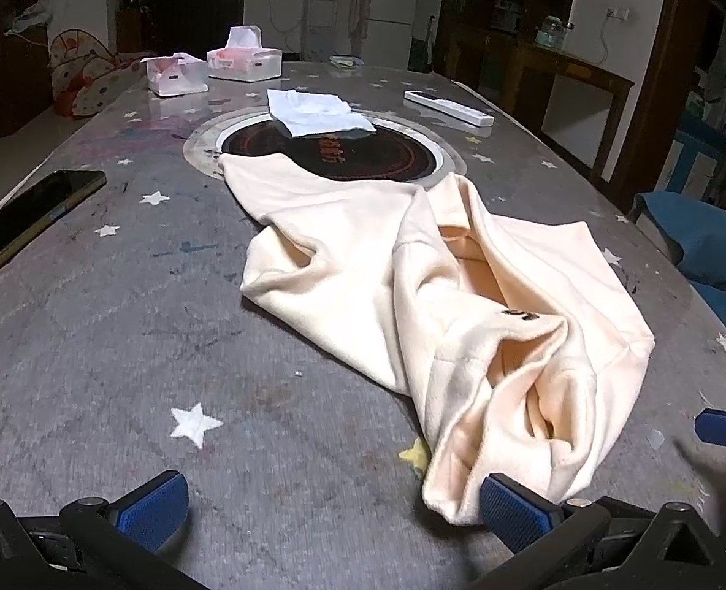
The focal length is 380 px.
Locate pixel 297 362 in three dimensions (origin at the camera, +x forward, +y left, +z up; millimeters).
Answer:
(191, 34, -34)

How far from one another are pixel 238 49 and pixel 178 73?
0.169 m

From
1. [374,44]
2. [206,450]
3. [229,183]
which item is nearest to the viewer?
[206,450]

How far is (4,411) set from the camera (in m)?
0.129

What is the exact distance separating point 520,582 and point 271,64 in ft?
2.958

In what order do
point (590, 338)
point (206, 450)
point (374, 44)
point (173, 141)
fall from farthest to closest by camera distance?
point (374, 44)
point (173, 141)
point (590, 338)
point (206, 450)

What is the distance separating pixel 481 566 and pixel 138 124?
682 mm

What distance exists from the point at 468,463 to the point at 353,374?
0.251 ft

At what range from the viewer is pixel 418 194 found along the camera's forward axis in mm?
238

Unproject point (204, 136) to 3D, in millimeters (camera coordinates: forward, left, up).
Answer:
(446, 203, 217)

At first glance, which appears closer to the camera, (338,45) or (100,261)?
(100,261)

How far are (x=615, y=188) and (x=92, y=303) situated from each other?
262.0 centimetres

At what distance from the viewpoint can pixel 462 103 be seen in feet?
2.484

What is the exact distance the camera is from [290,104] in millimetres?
549

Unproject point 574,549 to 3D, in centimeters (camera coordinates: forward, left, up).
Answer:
(5.9, -4.7, -5.2)

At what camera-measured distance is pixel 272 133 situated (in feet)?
1.513

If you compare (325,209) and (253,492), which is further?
(325,209)

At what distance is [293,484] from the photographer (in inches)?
5.56

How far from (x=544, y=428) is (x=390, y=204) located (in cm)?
17.3

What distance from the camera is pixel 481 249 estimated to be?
0.794ft

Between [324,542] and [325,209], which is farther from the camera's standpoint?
[325,209]

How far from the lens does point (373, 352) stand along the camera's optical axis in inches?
7.55

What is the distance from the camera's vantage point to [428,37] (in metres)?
3.315
